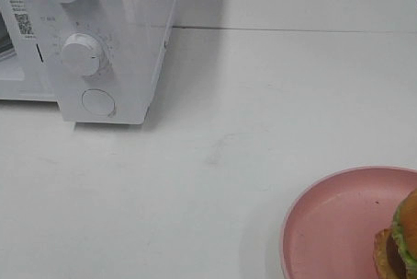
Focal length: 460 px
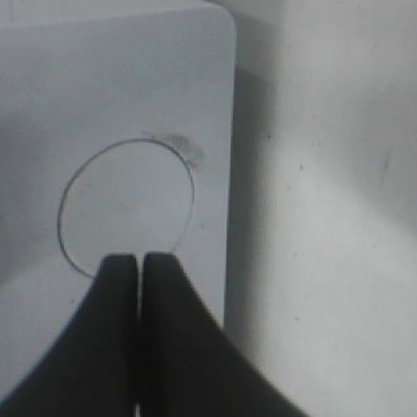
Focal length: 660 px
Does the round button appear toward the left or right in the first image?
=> Left.
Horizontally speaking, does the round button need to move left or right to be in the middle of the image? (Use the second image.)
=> Right.
